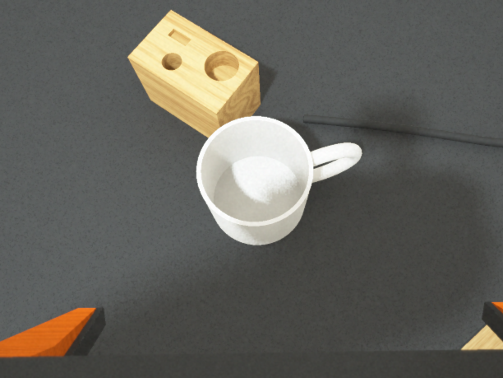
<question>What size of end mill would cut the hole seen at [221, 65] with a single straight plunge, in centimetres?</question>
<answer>2.5 cm.</answer>
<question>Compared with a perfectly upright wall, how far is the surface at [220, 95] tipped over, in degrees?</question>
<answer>90°.</answer>
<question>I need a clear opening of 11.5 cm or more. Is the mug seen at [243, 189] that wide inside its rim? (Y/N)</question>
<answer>N.</answer>
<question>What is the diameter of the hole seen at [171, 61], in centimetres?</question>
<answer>1.5 cm.</answer>
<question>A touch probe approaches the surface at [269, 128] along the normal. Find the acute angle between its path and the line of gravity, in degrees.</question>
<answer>90°.</answer>
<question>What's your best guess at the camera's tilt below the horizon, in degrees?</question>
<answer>72°.</answer>
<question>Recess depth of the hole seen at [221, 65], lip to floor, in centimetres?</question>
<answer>1.7 cm.</answer>
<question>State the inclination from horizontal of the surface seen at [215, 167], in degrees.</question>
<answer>90°.</answer>
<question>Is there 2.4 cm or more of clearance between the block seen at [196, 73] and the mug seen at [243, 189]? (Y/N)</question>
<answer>N.</answer>
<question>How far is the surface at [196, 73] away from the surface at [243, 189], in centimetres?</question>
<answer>9.3 cm.</answer>
